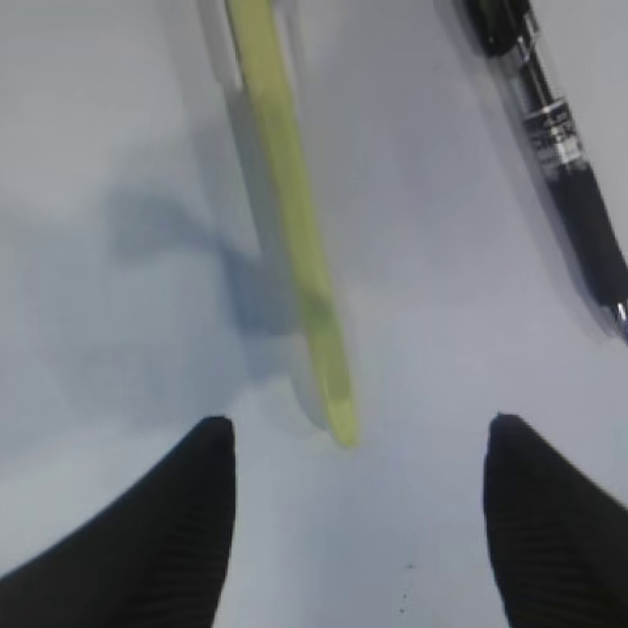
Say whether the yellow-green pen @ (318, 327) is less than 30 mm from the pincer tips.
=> no
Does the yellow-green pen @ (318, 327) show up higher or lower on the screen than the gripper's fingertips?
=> higher
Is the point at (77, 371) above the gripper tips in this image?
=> yes
